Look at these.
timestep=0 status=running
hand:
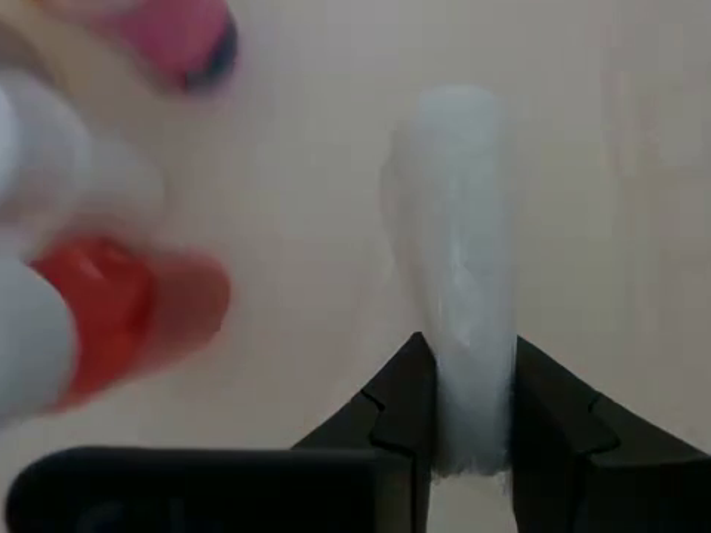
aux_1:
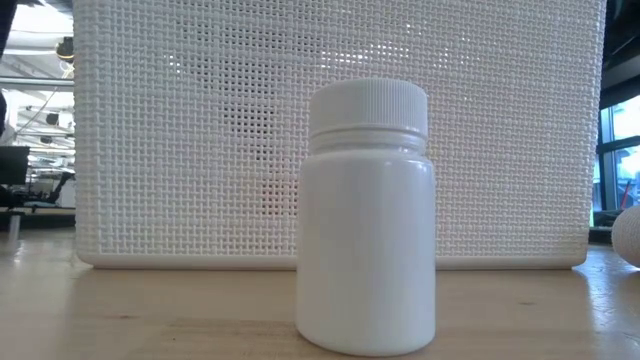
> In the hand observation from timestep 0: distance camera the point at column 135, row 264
113 millimetres.
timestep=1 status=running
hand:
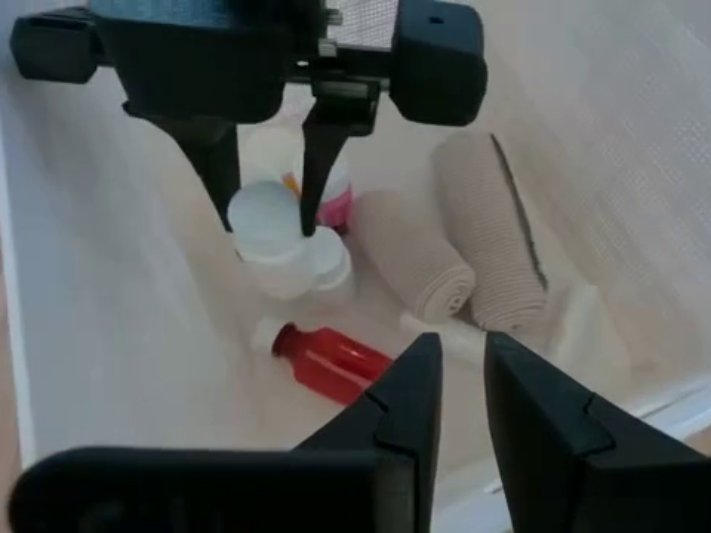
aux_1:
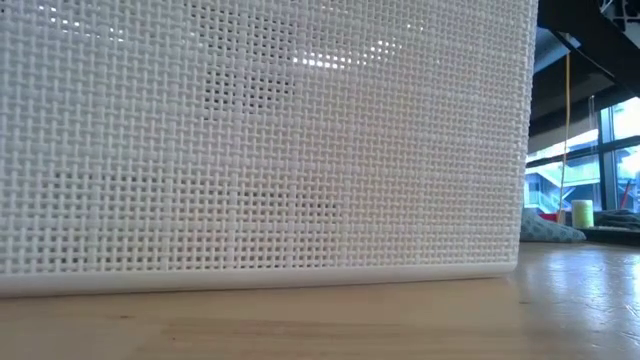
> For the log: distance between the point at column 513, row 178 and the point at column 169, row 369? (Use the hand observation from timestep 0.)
142 millimetres.
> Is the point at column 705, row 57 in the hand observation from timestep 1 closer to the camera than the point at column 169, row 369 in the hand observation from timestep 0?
No.
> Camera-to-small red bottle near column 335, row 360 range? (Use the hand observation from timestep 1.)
328 millimetres.
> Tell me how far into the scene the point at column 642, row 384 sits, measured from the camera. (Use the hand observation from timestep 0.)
174 millimetres.
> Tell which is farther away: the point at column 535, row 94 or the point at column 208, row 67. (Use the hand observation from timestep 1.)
The point at column 535, row 94.
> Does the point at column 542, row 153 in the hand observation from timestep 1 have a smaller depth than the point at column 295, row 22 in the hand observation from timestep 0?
No.
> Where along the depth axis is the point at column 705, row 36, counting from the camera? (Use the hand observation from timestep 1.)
237 millimetres.
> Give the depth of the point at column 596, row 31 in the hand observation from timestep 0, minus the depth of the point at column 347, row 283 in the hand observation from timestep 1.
-178 millimetres.
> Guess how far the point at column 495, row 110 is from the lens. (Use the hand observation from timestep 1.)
413 millimetres.
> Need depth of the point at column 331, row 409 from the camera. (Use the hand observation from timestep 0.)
175 millimetres.
